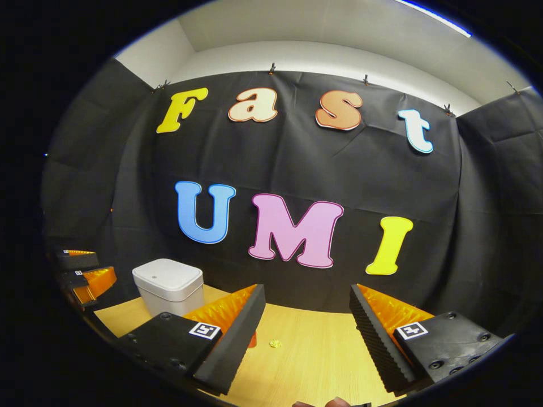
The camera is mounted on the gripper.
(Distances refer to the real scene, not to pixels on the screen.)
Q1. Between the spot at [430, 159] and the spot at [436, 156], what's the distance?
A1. About 4.8 cm, straight-line.

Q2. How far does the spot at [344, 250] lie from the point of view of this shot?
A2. That's 64.7 cm.

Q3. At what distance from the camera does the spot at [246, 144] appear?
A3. It's roughly 73.6 cm from the lens.

